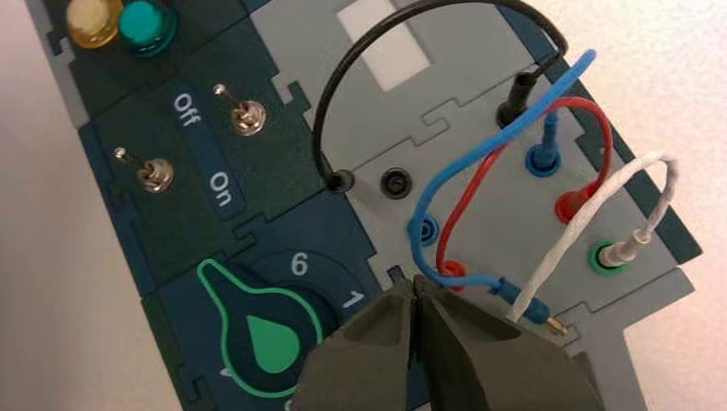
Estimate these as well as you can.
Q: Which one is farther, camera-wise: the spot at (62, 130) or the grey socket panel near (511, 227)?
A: The spot at (62, 130)
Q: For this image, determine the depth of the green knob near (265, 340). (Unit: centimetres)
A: Approximately 16.3 cm
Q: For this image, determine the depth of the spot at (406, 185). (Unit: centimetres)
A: Approximately 17.9 cm
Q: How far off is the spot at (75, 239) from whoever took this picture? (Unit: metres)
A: Approximately 0.321 m
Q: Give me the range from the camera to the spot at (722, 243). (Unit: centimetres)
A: Approximately 22.1 cm
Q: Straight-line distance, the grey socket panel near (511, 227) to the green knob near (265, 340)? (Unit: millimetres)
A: Approximately 103 mm
